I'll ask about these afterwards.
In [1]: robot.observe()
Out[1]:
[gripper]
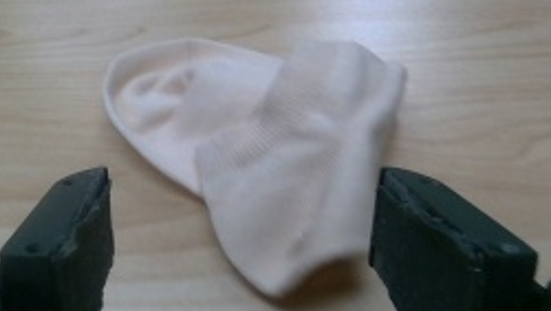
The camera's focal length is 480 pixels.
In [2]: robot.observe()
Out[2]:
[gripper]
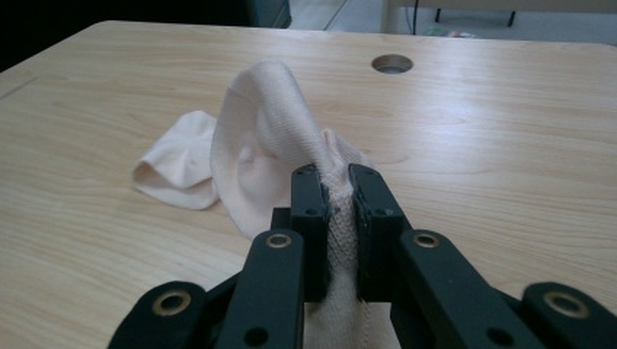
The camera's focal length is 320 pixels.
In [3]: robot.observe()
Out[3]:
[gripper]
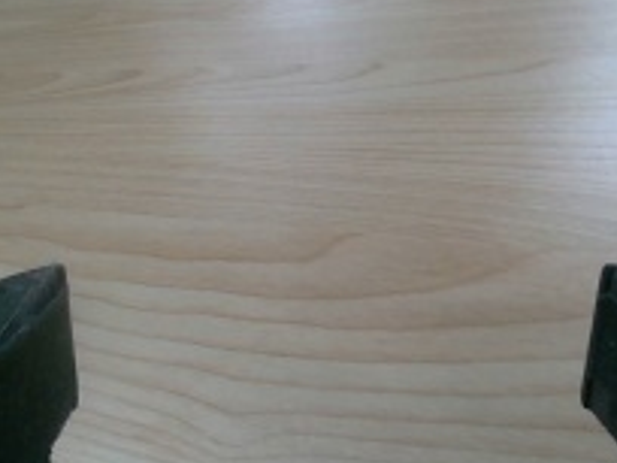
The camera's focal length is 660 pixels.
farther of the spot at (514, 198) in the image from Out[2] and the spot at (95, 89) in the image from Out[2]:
spot at (95, 89) in the image from Out[2]
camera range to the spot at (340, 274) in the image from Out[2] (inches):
3.3
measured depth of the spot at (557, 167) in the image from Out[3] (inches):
8.0
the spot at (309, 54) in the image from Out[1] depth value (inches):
7.0
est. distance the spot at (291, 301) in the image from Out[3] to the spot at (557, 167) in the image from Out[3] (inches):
3.6
